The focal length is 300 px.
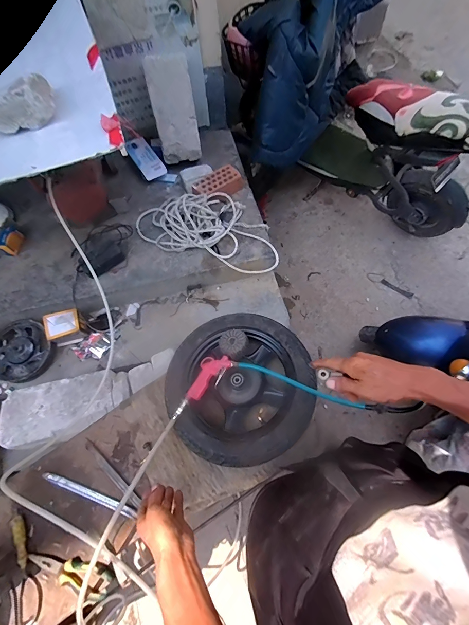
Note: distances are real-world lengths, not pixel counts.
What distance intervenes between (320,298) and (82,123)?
1313 millimetres

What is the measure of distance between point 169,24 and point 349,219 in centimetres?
132.7

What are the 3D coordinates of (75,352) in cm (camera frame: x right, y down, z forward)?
(-69.0, 17.5, 131.2)

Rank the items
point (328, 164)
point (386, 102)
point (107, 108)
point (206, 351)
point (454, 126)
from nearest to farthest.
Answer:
point (206, 351)
point (107, 108)
point (454, 126)
point (386, 102)
point (328, 164)

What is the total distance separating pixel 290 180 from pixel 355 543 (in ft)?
6.64

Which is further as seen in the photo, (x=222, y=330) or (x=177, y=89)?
(x=177, y=89)

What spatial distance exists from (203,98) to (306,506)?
187.8 cm

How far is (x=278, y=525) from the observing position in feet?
1.50

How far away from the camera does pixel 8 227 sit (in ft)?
4.63

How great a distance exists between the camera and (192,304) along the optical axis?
55.00 inches

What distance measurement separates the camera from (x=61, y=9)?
1066 millimetres

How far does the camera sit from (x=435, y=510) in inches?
11.97

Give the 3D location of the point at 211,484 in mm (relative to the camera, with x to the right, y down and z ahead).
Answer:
(-53, 391, 686)

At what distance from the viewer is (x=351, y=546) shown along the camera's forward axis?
30.3 centimetres

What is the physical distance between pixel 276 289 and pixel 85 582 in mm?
1162

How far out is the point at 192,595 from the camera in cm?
41.0

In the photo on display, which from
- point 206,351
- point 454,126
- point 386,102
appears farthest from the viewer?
point 386,102

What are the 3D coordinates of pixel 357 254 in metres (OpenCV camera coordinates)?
(0.724, -0.343, 1.780)

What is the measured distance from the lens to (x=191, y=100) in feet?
4.59

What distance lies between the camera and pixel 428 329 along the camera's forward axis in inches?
42.96

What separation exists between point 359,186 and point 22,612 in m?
2.10

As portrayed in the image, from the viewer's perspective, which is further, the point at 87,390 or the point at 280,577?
the point at 87,390

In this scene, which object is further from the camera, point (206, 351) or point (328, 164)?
point (328, 164)
